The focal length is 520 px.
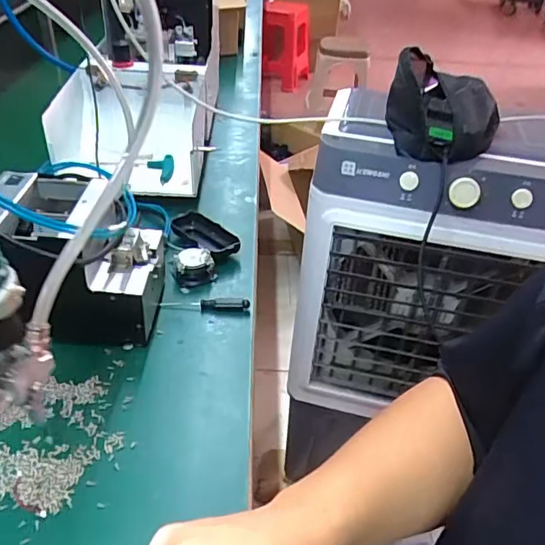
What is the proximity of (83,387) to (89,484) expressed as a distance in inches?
4.36

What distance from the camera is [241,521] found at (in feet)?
1.00

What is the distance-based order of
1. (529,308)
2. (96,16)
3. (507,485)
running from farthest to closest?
1. (96,16)
2. (529,308)
3. (507,485)

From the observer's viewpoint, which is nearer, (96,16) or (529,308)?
(529,308)

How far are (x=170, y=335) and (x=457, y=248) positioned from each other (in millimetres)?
415

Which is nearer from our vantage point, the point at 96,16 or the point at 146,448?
the point at 146,448

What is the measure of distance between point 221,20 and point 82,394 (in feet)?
3.76

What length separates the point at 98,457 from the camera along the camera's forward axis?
0.48 meters

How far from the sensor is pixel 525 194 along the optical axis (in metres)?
0.68

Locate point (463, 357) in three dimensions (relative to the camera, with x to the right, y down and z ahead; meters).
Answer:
(0.150, 0.067, 0.411)

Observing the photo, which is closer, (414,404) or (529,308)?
(529,308)

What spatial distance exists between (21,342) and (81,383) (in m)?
0.22

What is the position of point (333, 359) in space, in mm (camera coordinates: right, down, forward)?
(110, 156, 941)

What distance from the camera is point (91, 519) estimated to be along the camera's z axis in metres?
0.44

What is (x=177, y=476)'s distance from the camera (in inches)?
19.05

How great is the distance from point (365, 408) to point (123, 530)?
0.61 metres

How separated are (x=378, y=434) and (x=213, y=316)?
0.29 meters

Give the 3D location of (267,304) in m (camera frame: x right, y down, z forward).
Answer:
(-0.016, 0.108, 1.760)

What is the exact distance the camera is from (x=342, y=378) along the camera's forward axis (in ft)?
3.15

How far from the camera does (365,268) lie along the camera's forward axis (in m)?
0.80

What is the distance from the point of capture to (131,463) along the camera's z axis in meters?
0.48

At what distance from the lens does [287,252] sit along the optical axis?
1.99 metres

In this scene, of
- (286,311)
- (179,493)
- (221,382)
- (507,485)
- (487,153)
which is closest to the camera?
(507,485)
